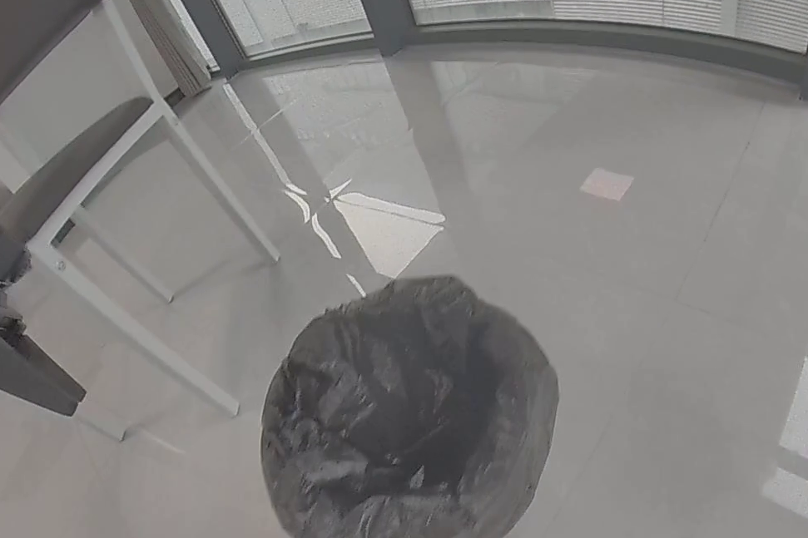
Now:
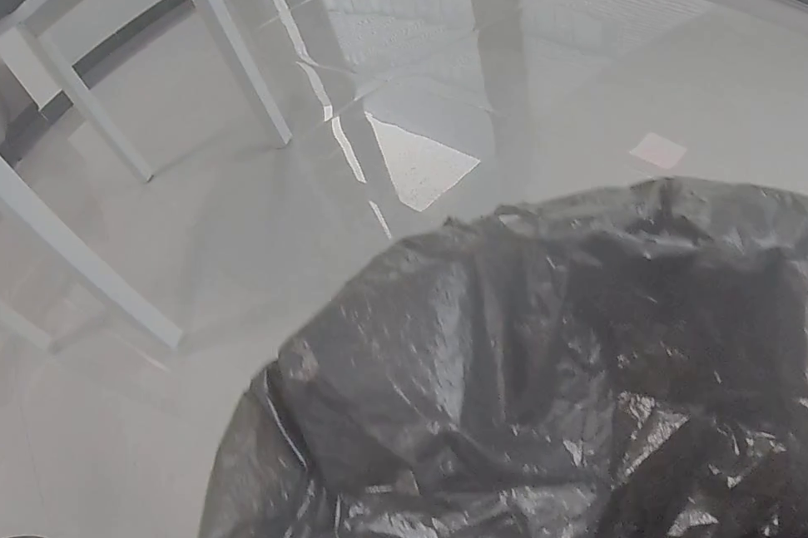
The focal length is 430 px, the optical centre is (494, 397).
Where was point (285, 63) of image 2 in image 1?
[258, 187]
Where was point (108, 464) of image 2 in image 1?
[174, 486]
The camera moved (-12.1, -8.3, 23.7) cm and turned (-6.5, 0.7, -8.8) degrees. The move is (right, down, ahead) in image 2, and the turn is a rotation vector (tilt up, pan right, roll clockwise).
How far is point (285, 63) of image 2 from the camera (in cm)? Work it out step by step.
Same point in image 1: (258, 187)
Lens distortion: too large to triangulate
Estimated depth: about 72.8 cm
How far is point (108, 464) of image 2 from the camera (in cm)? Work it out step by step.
Same point in image 1: (174, 486)
Lens distortion: too large to triangulate
Estimated depth: about 38.9 cm
